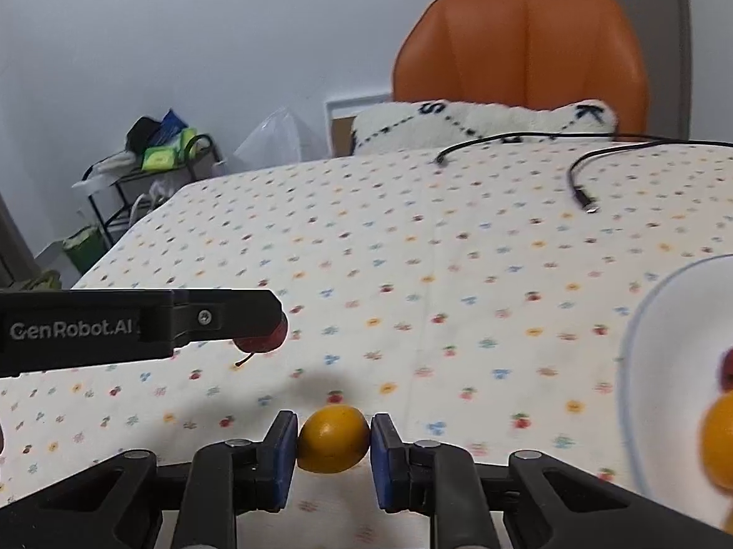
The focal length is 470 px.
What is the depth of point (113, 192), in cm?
197.4
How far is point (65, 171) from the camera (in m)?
2.079
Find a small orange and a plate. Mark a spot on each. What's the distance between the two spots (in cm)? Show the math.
Small orange: pixel (333, 440), depth: about 12.4 cm
Plate: pixel (687, 299), depth: about 17.3 cm
Gap across the image: about 16.8 cm
Depth gap = 17.3 - 12.4 = 4.9 cm
Distance = sqrt(gap across the image^2 + depth gap^2) = sqrt(16.8^2 + 4.9^2) = 17.5 cm
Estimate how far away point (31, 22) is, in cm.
154.4
